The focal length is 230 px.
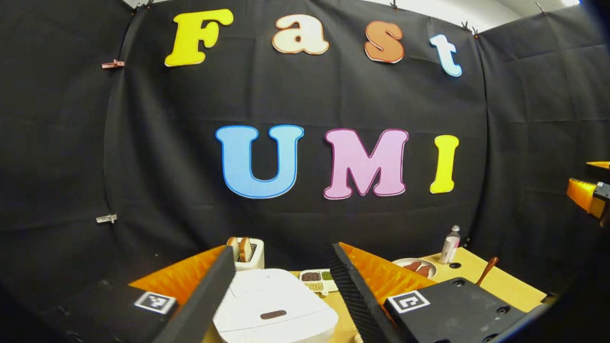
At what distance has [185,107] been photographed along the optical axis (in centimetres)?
77.0

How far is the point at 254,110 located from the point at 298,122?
0.570 ft

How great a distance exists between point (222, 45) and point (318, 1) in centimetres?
51.5

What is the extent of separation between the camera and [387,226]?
875mm

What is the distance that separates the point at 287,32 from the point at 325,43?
0.172 m

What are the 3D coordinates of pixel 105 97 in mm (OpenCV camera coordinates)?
(-840, -329, 643)

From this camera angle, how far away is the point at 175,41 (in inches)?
28.34

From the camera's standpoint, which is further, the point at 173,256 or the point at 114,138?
the point at 173,256

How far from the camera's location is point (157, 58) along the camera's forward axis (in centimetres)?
71.8

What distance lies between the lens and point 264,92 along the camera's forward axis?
80.8 centimetres

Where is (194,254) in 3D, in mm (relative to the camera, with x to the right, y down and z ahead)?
(-479, 443, 883)

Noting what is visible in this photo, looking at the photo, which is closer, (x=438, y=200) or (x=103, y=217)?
(x=103, y=217)

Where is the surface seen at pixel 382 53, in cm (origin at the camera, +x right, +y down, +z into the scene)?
(35.2, -55.7, 81.7)

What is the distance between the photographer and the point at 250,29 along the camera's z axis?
0.764 meters

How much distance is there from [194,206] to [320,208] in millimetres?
499

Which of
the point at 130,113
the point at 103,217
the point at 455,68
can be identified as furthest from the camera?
the point at 455,68

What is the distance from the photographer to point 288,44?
31.05 inches

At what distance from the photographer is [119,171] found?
28.78 inches

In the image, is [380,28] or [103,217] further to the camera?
[380,28]

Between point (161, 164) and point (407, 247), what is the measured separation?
111.4 centimetres

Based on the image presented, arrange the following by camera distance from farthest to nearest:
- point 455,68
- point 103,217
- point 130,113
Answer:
point 455,68 → point 130,113 → point 103,217

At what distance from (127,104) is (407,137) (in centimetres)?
119.8

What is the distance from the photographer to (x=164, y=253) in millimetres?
839
